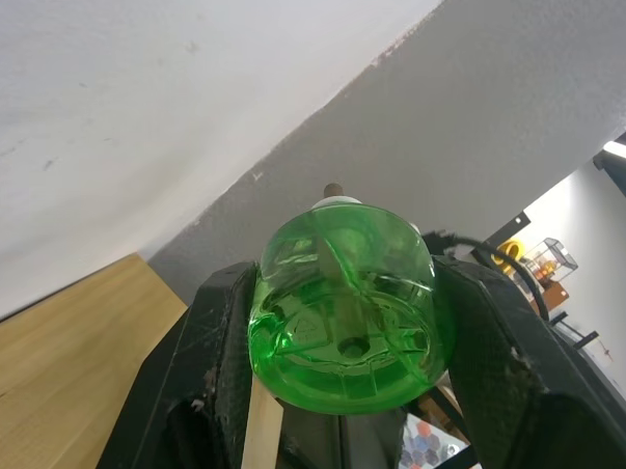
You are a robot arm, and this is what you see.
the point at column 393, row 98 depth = 63 cm
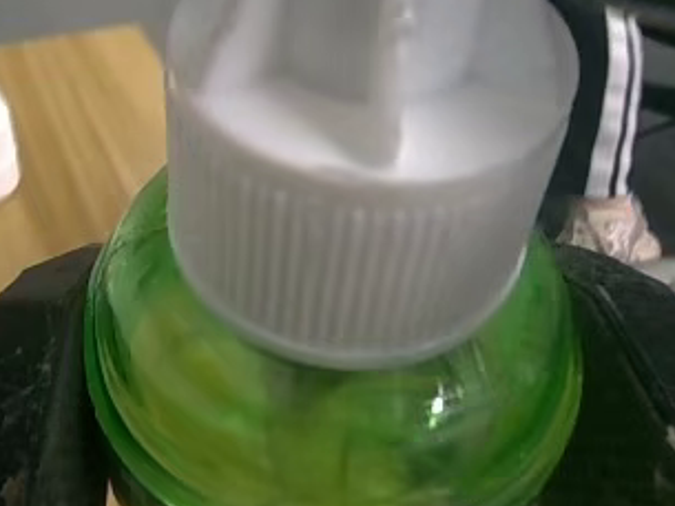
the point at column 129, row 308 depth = 7 cm
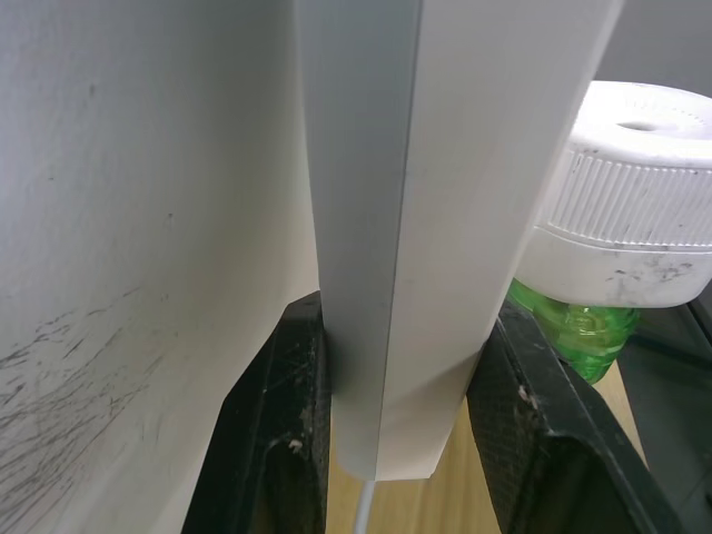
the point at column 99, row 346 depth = 8 cm
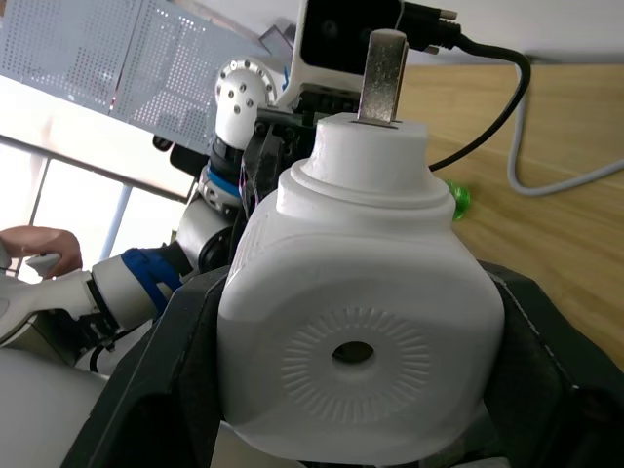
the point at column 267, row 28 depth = 104 cm
